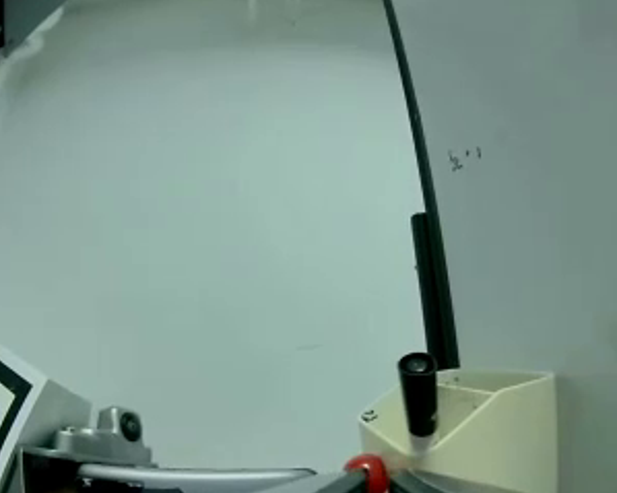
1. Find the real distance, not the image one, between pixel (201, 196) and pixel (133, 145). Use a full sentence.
The vector from pixel (201, 196) to pixel (133, 145) has a length of 1.5ft.
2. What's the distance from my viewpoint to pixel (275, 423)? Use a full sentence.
The camera sees pixel (275, 423) at a depth of 3.6ft.
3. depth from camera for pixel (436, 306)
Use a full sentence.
Along the camera's viewing axis, pixel (436, 306) is 1.0ft out.
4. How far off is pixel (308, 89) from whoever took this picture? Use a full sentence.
Pixel (308, 89) is at a depth of 5.2ft.
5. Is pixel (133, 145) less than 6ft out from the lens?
yes
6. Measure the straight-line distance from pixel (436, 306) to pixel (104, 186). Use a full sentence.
The Euclidean distance from pixel (436, 306) to pixel (104, 186) measures 5.0ft.
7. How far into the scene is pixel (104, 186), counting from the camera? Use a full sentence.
In camera coordinates, pixel (104, 186) has a depth of 4.4ft.
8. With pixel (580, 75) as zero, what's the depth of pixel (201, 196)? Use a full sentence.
From the camera, pixel (201, 196) is more distant than pixel (580, 75) by 3.9ft.
